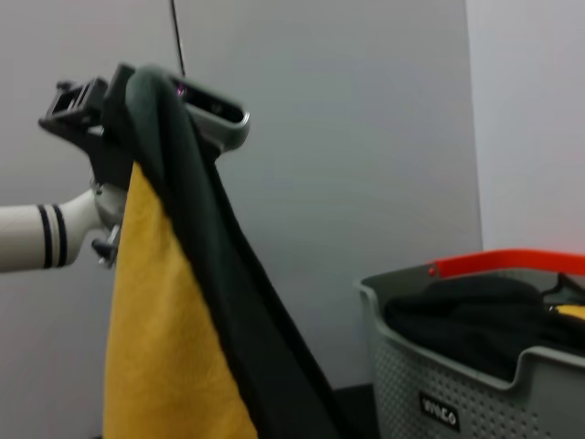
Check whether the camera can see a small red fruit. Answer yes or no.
no
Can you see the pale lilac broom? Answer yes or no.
no
